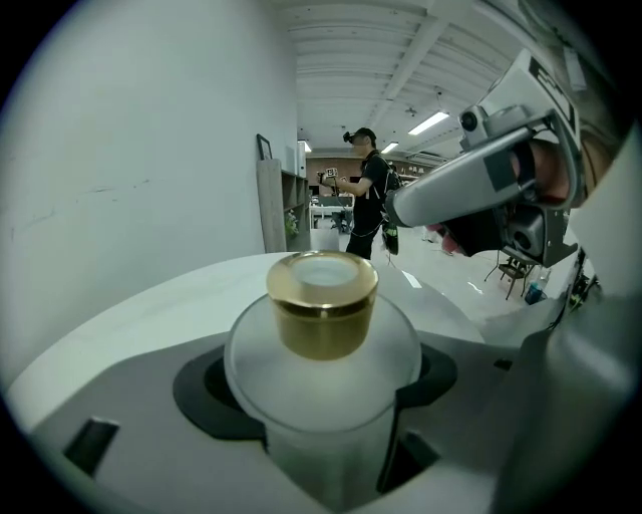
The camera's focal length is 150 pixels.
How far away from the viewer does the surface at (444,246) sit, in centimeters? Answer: 11.8
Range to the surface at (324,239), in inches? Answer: 59.6
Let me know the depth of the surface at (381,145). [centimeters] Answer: 420.1
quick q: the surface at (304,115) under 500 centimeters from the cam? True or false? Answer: true
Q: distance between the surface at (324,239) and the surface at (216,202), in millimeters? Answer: 1131
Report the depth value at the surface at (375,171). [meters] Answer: 0.937
